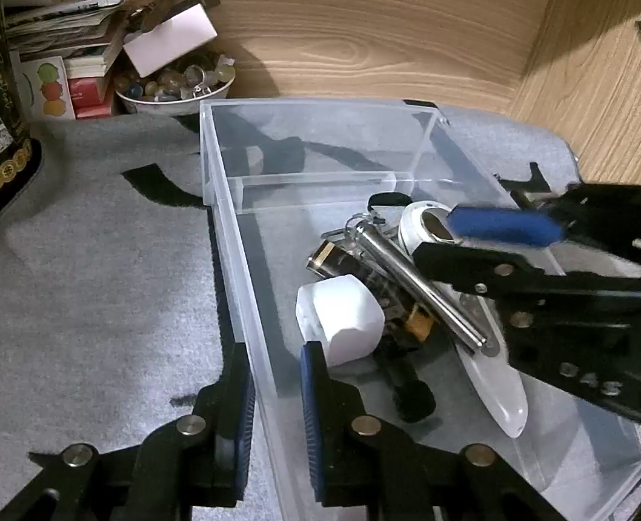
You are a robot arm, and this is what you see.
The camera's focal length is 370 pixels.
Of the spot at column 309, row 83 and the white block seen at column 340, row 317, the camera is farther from the spot at column 309, row 83.
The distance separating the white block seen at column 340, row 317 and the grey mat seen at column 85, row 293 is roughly 5.5 in.
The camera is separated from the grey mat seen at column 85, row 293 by 7.0 in.
